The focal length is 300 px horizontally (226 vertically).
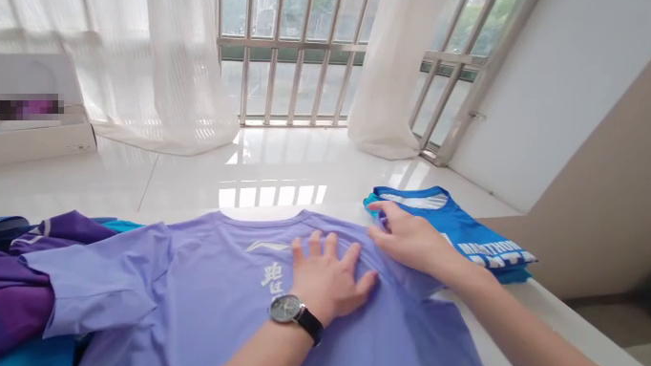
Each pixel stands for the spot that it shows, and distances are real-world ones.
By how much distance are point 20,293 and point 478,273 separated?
44.4cm

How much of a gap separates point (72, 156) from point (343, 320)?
0.995m

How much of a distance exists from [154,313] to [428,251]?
0.335 meters

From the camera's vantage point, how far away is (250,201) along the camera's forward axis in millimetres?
1517

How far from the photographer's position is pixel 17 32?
2.028ft

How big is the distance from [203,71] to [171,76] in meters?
0.112

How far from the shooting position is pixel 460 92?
101.5cm

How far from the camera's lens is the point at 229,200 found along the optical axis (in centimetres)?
149.4

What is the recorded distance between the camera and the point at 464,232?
56.1 centimetres

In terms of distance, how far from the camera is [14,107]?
0.713 meters

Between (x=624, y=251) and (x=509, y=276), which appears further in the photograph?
(x=624, y=251)

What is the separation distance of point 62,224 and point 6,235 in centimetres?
9.1

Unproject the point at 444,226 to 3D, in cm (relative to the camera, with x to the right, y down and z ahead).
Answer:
(18.2, 8.4, 55.7)

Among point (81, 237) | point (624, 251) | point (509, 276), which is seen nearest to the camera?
point (81, 237)

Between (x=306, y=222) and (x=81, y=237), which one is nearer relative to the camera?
(x=81, y=237)

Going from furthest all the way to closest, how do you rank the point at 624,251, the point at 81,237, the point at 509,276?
the point at 624,251, the point at 509,276, the point at 81,237

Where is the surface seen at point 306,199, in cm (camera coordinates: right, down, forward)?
(-11.1, 10.9, 162.9)

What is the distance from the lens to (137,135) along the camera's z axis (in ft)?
2.962

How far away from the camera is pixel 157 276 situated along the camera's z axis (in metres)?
0.408

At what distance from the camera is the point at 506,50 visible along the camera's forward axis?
793 millimetres

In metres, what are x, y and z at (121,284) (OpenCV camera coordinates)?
(-0.238, 0.157, 0.338)

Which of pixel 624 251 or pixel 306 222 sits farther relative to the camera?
pixel 624 251

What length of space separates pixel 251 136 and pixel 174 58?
0.507 meters
